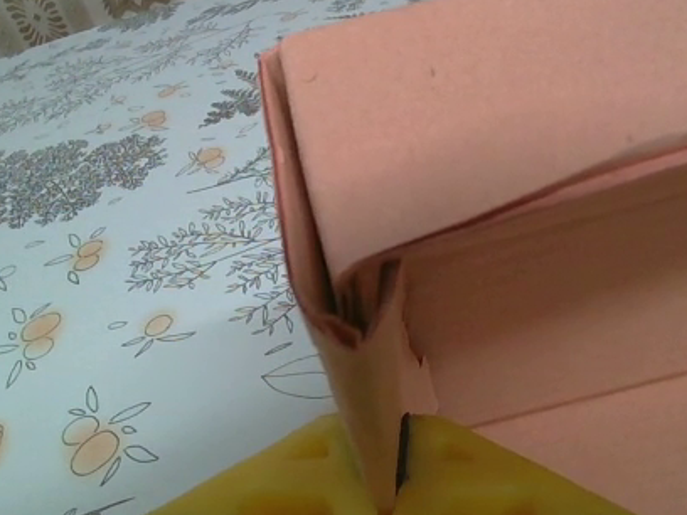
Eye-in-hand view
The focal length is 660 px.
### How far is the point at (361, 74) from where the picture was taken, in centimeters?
Around 6.9 centimeters

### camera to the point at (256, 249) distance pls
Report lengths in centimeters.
Around 21.8 centimeters

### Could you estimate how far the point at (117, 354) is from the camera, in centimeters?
Around 19.7 centimeters

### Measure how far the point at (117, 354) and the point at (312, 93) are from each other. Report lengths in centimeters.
Around 14.9 centimeters

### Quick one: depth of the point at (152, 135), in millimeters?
Around 299 millimeters

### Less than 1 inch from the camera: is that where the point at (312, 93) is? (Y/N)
N

